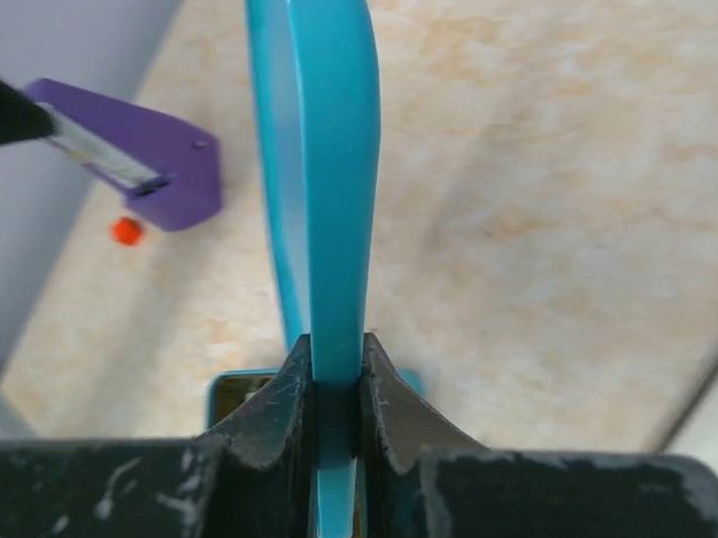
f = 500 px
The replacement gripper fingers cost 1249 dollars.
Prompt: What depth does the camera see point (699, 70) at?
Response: 14.9 inches.

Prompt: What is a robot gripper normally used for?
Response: It is normally used to grasp, hold and move objects.

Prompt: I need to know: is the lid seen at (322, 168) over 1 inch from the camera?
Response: Yes.

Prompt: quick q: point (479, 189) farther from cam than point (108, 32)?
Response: No.

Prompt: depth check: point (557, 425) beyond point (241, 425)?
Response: Yes.

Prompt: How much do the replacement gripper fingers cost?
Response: The replacement gripper fingers cost 1249 dollars.

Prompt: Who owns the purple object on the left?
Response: I can't tell who owns it from the photo.

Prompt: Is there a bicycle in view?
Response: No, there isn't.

